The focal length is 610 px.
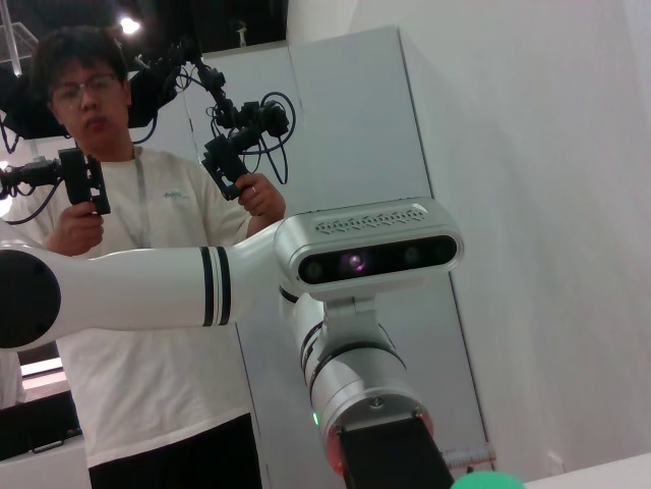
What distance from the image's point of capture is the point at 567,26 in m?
1.04

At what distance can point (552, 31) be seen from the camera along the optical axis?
1.08 meters

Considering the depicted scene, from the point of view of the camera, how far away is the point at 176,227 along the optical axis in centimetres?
130.9

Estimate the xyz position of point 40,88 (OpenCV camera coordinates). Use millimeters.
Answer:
(-604, -328, 1286)

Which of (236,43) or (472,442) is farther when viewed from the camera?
(236,43)

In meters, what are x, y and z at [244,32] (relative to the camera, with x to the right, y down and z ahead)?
(-0.638, -1.564, 4.515)

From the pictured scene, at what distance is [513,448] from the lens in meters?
1.53

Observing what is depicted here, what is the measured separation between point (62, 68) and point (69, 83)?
1.24 inches

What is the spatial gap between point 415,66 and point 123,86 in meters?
0.77

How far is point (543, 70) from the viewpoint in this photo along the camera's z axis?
1.13 meters

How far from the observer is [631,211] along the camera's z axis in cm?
97.3

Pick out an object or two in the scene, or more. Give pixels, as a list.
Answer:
- person (132, 245)

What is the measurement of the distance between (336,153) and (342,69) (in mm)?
236

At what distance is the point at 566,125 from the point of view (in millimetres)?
1095

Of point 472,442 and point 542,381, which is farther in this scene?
point 472,442

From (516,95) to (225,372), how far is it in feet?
2.70

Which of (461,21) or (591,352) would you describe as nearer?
(591,352)

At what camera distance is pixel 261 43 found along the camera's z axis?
4522 millimetres
